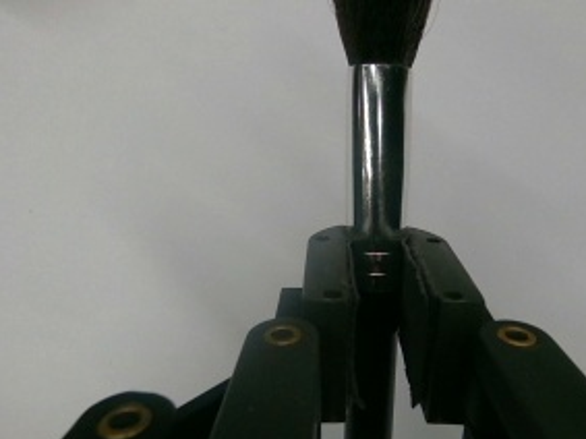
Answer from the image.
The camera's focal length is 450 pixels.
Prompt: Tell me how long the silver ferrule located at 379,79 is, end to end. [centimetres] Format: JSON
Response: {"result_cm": 3.0}

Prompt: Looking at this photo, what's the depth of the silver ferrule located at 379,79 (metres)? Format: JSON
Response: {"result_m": 0.077}

